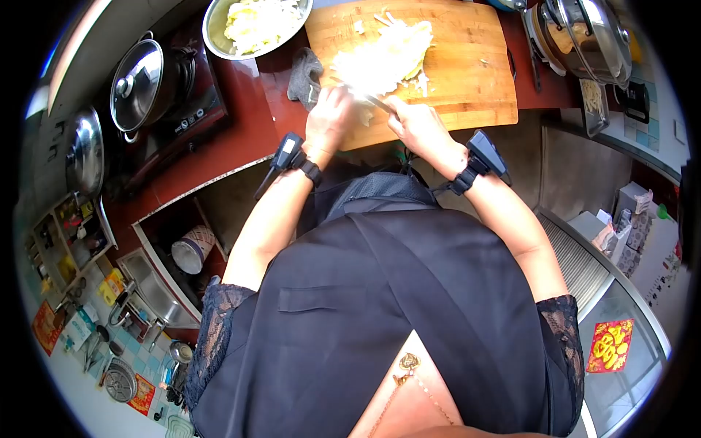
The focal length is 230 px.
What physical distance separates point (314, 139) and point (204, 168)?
0.458 m

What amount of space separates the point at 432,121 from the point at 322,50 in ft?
0.949

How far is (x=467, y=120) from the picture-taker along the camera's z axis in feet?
1.539

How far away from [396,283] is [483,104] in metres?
0.523

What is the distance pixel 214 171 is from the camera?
23.72 inches

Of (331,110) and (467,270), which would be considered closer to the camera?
(467,270)

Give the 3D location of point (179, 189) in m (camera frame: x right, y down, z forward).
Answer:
(-0.622, -0.096, 0.612)

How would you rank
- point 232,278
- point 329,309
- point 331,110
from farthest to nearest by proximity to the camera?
1. point 331,110
2. point 232,278
3. point 329,309

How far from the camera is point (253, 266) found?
27.4cm

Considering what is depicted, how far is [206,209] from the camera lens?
1342 mm

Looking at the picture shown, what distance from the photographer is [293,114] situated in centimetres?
45.8

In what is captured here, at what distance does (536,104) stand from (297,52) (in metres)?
0.702

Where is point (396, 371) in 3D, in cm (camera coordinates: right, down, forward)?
(3.0, 11.2, 13.2)

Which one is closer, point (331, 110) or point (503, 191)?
point (503, 191)

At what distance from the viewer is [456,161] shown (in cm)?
30.3

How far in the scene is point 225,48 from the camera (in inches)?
13.39

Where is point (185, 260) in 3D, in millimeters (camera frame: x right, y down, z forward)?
(-1074, 277, 1106)

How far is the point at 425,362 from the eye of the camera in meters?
0.136

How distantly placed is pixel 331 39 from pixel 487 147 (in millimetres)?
384

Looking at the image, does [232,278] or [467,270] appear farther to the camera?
[232,278]

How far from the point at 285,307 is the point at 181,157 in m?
0.714

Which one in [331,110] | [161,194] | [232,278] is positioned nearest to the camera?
[232,278]

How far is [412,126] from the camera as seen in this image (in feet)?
1.065
